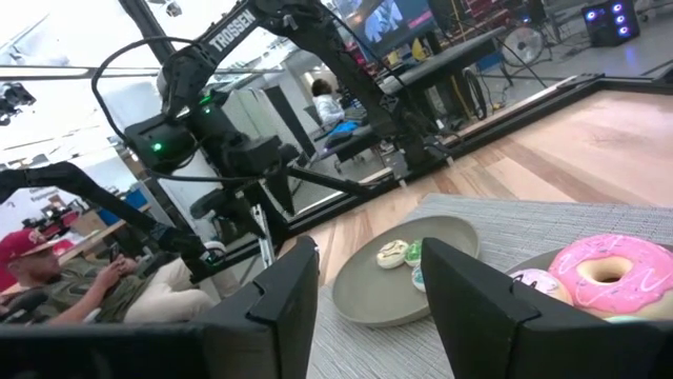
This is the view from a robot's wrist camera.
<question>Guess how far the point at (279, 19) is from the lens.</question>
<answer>Roughly 57.3 cm from the viewpoint.</answer>
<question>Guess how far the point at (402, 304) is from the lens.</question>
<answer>Roughly 38.6 cm from the viewpoint.</answer>
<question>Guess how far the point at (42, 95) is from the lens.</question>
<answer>Roughly 360.8 cm from the viewpoint.</answer>
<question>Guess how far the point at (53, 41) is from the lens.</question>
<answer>Roughly 341.6 cm from the viewpoint.</answer>
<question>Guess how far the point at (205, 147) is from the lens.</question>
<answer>Roughly 48.3 cm from the viewpoint.</answer>
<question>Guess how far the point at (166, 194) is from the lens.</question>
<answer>Roughly 342.3 cm from the viewpoint.</answer>
